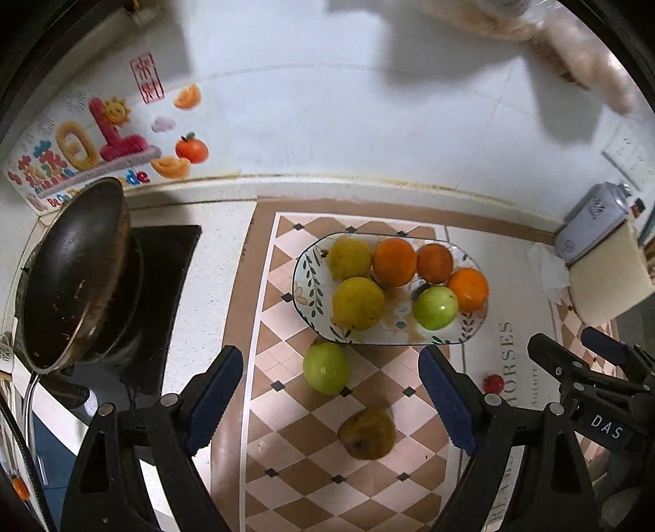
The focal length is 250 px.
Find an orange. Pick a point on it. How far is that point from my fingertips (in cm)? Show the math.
Where the fingertips would meet: pixel (329, 343), depth ≈ 13.1 cm
Orange: pixel (394, 257), depth ≈ 29.7 cm
Ahead = object depth − fingertip depth = 29.7 − 13.1 = 16.6 cm
Right of the fingertips ≈ 7.8 cm
Down from the fingertips ≈ -6.0 cm
Total distance = √(ahead² + right² + down²) = √(16.6² + 7.8² + (-6.0)²) = 19.3 cm
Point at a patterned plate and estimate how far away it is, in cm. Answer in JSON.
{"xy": [315, 285], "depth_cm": 33.3}
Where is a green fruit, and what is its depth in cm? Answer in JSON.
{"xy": [326, 370], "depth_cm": 25.0}
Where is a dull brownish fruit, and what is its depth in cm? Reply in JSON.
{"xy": [367, 435], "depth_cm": 21.4}
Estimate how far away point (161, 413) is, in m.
0.061
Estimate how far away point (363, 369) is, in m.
0.297
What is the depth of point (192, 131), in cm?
28.5
